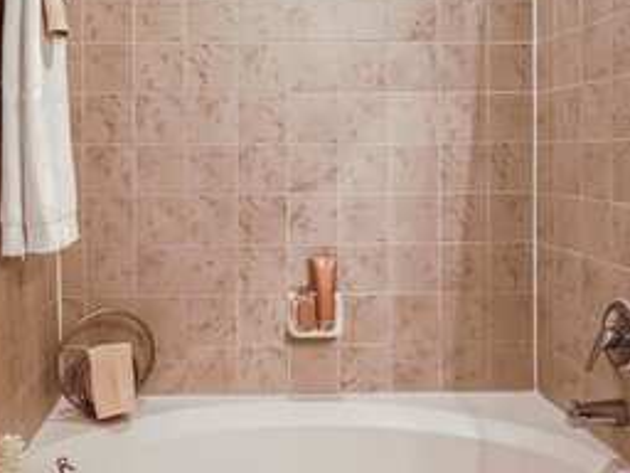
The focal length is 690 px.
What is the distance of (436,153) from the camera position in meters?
2.21

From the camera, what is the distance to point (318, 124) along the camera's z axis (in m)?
2.15

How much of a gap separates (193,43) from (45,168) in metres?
0.75

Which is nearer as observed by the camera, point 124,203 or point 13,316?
point 13,316

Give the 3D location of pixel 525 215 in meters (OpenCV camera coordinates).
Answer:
(0.66, -0.08, 2.27)

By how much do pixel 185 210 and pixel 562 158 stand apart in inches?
44.8

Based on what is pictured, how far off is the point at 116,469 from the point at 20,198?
0.84 meters

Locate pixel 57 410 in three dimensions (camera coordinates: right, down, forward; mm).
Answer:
(-783, 515, 2082)

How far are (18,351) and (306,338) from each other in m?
0.86

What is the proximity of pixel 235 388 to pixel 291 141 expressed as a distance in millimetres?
797

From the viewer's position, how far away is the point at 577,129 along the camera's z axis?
197 centimetres

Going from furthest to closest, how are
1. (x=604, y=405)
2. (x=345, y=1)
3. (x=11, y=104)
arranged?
(x=345, y=1) → (x=604, y=405) → (x=11, y=104)

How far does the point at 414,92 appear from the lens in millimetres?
2174

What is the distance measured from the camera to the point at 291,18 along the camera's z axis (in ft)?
6.91

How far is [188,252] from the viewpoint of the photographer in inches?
85.3

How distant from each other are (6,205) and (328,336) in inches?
42.4

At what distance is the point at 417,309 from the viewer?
2.26 m

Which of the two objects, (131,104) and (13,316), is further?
(131,104)

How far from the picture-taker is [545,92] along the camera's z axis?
217 cm

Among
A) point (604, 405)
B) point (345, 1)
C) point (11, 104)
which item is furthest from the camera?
point (345, 1)

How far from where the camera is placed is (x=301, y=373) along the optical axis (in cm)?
224

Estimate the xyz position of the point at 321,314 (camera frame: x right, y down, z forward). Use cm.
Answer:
(1, 23, 215)

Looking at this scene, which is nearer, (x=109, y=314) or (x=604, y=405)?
(x=604, y=405)
